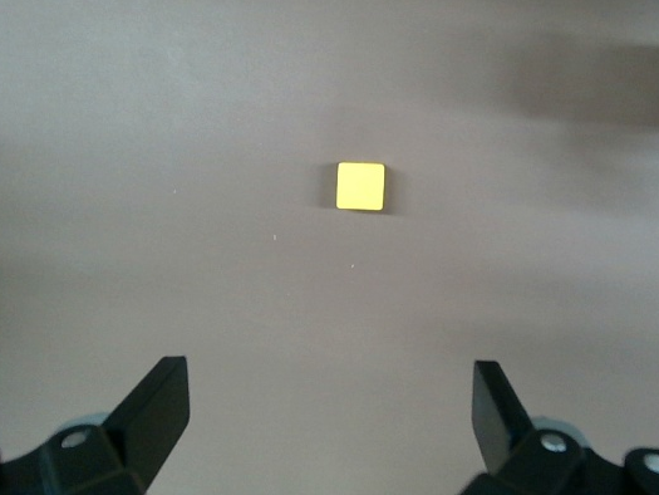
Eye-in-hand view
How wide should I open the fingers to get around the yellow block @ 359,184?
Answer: 4.9 cm
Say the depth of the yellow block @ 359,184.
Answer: 52.3 cm
